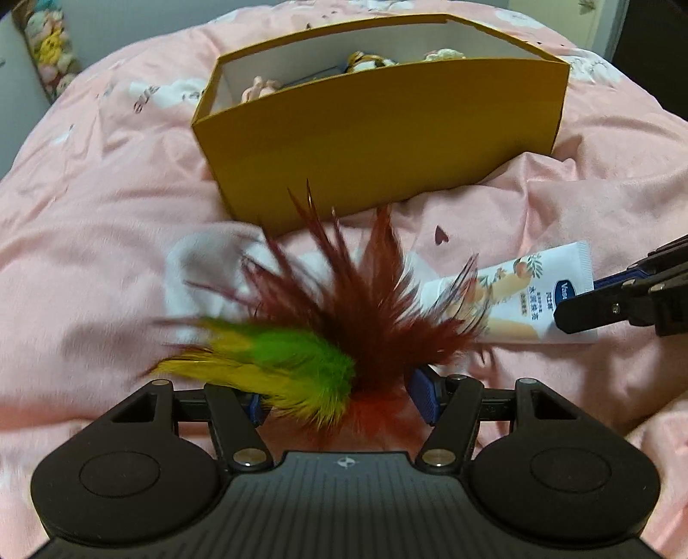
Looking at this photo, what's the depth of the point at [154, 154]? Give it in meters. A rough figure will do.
0.23m
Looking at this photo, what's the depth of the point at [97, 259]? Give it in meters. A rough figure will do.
0.12m
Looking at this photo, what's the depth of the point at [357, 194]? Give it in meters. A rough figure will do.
0.23m
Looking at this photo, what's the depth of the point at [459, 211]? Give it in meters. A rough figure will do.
0.23m
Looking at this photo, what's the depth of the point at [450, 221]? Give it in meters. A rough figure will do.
0.23m
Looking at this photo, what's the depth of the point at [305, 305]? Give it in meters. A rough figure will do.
0.13m
